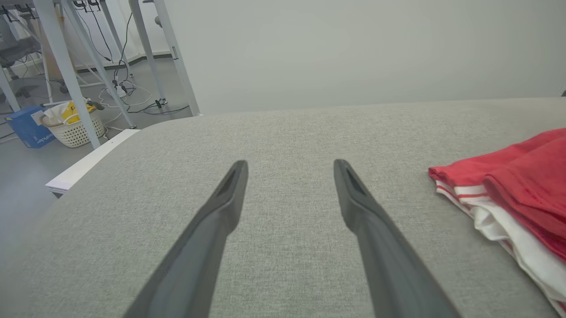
Question: Between the point at x=476, y=293 and the point at x=107, y=65, what's closest to the camera?
Answer: the point at x=476, y=293

Question: Find any basket and give the pixel. If something is missing from the image, reply "NOT_FOUND".
Answer: x=75, y=128

Question: From the camera, how far is the point at x=451, y=123? I need it in cm. Round it.
Answer: 32 centimetres

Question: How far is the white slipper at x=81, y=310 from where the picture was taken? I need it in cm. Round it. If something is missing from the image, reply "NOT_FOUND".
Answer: NOT_FOUND

